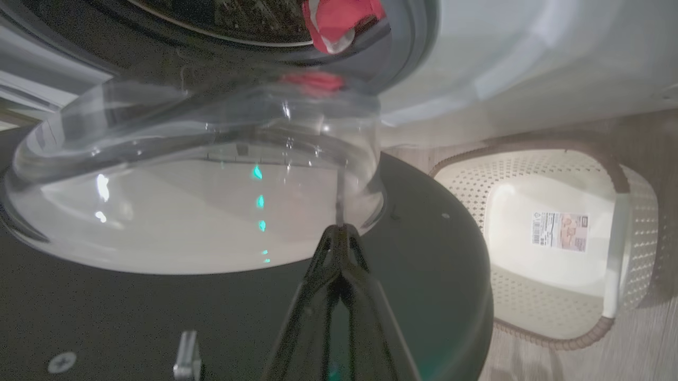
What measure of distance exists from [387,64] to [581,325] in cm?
38.5

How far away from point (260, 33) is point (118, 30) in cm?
18.2

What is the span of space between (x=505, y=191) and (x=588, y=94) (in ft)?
0.872

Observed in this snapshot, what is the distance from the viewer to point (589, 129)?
0.370 m

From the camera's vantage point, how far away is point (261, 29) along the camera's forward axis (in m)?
0.377

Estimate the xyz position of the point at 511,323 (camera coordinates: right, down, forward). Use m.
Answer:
(0.230, 0.146, 0.341)

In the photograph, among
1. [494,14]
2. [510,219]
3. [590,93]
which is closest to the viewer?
[494,14]

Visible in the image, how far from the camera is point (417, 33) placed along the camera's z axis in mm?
212

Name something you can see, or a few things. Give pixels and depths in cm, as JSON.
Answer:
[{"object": "basket", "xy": [529, 334], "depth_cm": 31.2}, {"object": "washing machine", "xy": [529, 53], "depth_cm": 19.7}]

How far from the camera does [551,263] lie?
420mm

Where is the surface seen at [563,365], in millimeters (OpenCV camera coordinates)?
(357, 242, 397)

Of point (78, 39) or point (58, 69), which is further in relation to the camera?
point (58, 69)

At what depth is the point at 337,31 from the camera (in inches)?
12.89

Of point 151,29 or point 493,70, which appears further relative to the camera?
point 151,29

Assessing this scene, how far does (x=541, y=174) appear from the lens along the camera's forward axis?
1.428ft

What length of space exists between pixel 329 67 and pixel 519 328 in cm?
43.6

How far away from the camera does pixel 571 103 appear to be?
28.8 cm

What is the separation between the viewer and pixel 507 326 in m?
0.343
